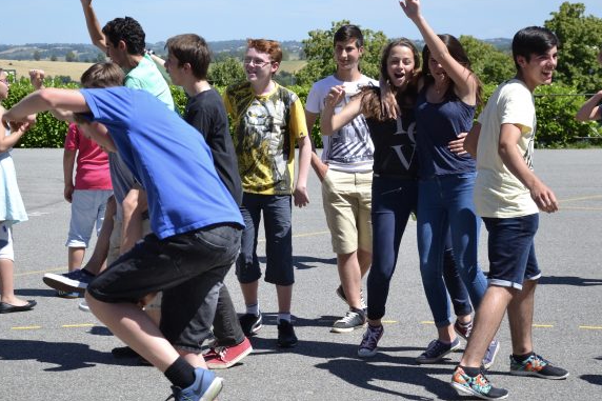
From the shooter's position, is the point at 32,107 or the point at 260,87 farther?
the point at 260,87

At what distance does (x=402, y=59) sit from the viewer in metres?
6.59

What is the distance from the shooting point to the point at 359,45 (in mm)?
7786

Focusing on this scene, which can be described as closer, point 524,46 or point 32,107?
point 32,107

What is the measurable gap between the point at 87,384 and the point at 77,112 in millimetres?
2307

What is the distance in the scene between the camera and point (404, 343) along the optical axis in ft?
23.5

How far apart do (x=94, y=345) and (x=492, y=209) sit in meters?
2.86

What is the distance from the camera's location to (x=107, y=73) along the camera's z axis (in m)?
6.77

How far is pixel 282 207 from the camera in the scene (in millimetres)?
7119

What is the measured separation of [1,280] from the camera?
8.21 m

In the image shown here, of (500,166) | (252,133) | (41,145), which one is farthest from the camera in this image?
(41,145)

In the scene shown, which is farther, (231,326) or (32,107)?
(231,326)

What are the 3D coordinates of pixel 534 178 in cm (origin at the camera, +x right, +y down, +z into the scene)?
(117, -11, 545)

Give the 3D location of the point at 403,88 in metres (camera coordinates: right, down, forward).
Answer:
(0.63, -0.69, 6.70)

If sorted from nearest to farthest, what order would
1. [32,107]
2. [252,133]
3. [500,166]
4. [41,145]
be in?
1. [32,107]
2. [500,166]
3. [252,133]
4. [41,145]

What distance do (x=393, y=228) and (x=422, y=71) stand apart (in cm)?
98

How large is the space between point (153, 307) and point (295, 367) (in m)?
0.94

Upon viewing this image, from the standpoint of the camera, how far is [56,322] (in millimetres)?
7867

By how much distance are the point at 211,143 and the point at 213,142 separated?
0.04ft

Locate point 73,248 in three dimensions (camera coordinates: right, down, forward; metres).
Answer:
(-1.79, 0.38, 8.60)

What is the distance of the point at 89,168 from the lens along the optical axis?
8358 mm

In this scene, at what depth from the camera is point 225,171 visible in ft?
20.6

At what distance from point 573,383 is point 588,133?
23.6 metres
